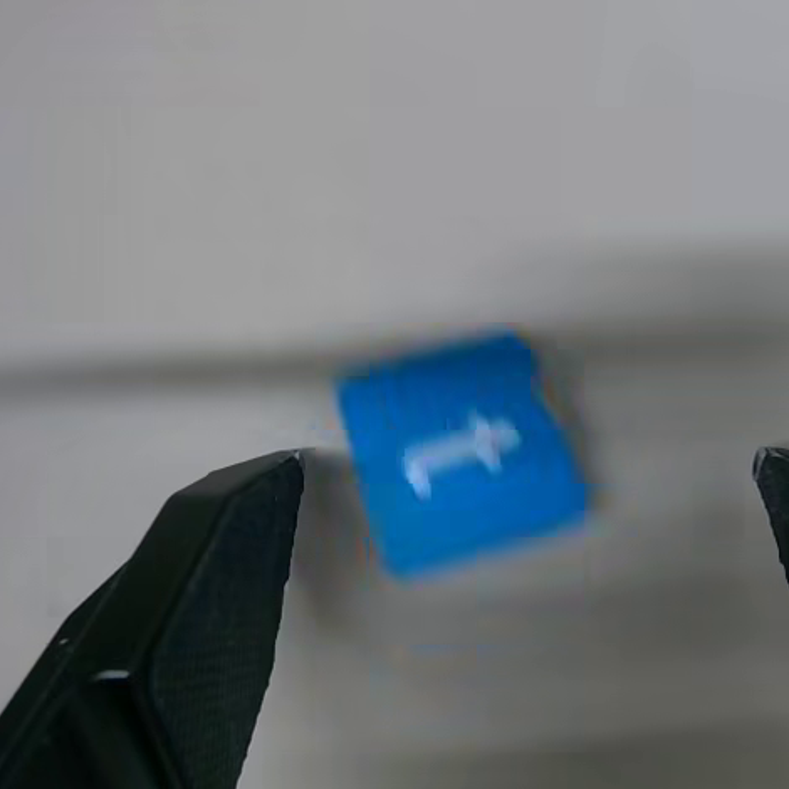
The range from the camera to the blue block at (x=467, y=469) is 9.2 cm.
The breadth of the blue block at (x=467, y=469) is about 2.8 cm.
